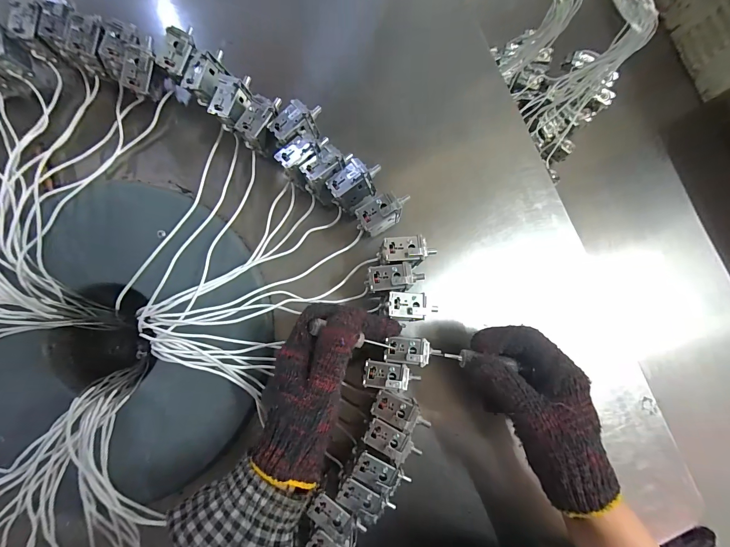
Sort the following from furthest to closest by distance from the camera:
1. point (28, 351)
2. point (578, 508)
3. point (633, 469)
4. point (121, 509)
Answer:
point (633, 469) > point (28, 351) > point (121, 509) > point (578, 508)

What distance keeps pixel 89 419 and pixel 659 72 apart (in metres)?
1.19

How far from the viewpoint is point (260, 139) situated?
0.31 m

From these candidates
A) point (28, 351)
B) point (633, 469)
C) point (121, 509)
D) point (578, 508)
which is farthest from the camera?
point (633, 469)

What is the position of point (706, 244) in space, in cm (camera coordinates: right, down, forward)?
(70.3, -6.0, 67.0)

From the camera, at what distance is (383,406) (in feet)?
0.92

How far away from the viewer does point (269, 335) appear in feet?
1.08

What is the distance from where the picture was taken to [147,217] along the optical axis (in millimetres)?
330

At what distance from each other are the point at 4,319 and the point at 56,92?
239mm

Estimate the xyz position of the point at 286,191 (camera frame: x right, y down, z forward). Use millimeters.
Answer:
(-82, -85, 338)

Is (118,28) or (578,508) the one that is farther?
(118,28)

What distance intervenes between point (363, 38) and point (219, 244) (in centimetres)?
58.7

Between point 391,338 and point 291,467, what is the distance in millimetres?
125

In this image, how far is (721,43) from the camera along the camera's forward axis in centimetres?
65.8

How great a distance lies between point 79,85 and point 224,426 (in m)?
0.39

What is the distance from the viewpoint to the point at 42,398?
1.057 feet

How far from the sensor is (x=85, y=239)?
1.025 feet

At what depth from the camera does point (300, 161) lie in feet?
1.00

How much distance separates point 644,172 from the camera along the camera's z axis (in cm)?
69.0

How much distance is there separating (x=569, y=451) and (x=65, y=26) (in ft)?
1.84

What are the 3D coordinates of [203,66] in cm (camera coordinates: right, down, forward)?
(-15.4, -19.6, 30.8)

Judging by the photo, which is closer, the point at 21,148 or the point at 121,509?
the point at 121,509

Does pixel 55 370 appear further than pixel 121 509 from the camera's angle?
Yes
